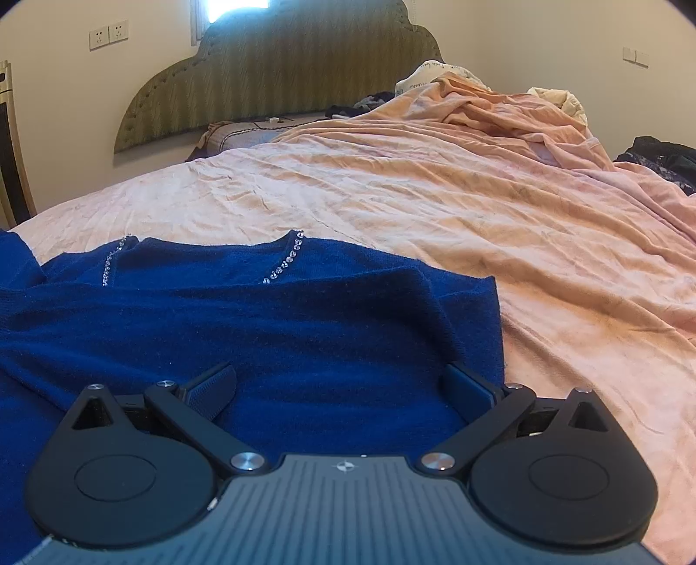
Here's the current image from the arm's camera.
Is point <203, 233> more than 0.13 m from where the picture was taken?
yes
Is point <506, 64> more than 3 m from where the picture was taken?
no
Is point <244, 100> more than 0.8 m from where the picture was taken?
yes
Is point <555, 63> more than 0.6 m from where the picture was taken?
yes
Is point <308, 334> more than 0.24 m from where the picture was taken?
no
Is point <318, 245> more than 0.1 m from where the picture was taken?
yes
